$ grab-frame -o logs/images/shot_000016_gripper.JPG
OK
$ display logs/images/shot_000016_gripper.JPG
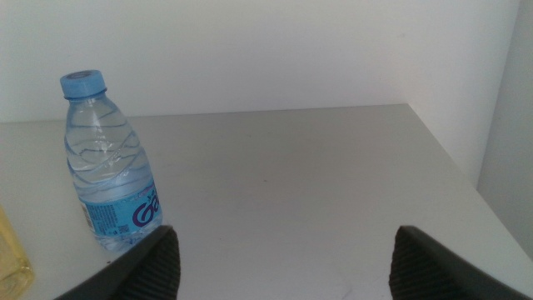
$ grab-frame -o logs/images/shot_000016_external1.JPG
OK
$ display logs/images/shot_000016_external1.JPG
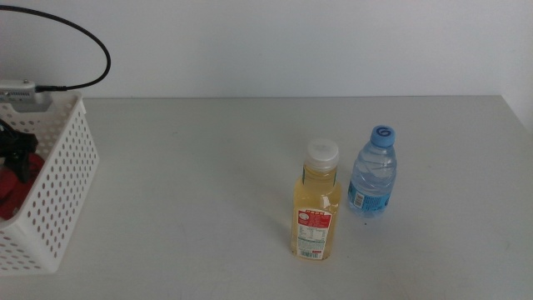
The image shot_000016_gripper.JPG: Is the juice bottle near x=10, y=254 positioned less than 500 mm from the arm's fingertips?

yes

